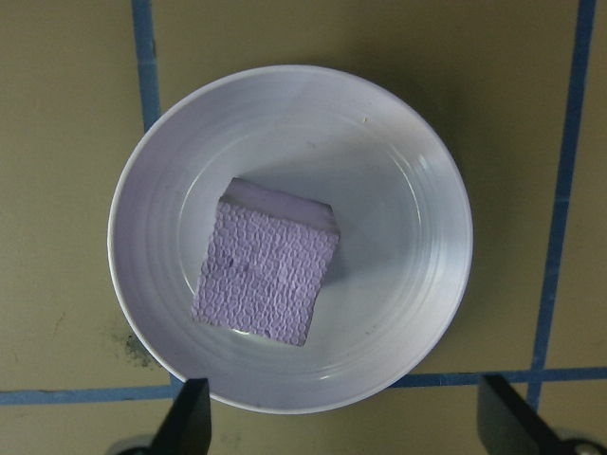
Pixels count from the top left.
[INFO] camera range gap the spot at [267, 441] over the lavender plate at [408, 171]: 0.050 meters.
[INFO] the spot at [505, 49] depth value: 0.241 meters.
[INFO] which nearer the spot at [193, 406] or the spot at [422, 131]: The spot at [193, 406].
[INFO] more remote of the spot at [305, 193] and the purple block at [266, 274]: The spot at [305, 193].
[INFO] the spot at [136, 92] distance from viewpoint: 0.236 meters.
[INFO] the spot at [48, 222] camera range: 0.252 meters.
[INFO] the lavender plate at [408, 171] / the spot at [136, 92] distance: 0.155 meters.
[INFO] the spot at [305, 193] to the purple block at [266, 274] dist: 0.068 meters.
